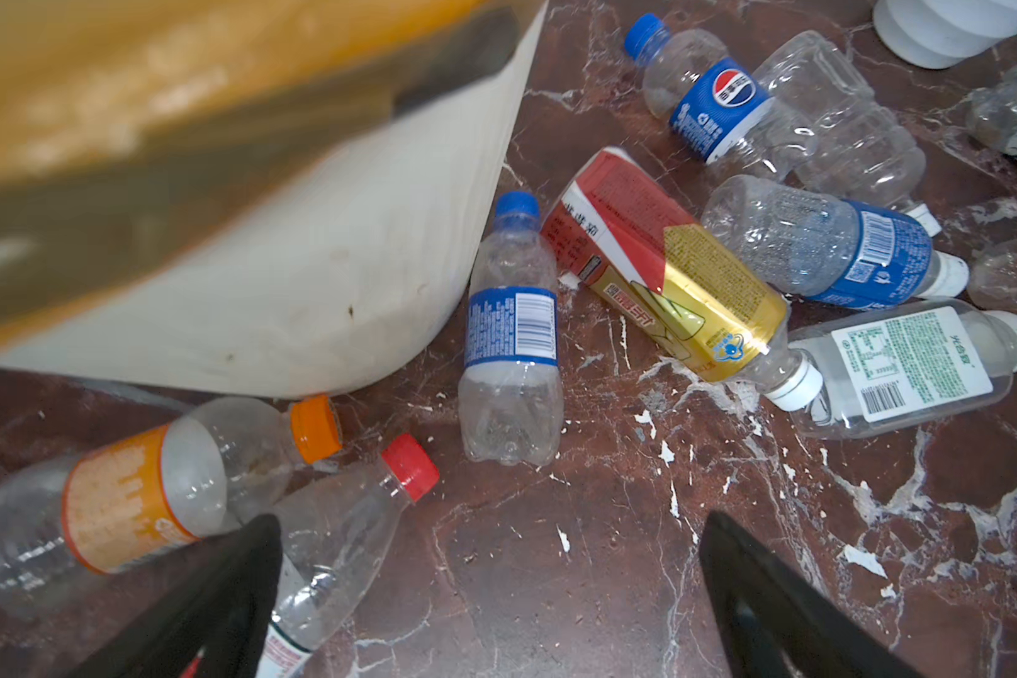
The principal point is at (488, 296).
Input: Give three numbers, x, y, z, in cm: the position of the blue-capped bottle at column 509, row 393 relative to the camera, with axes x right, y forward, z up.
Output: (1.1, 22.0, -4.6)
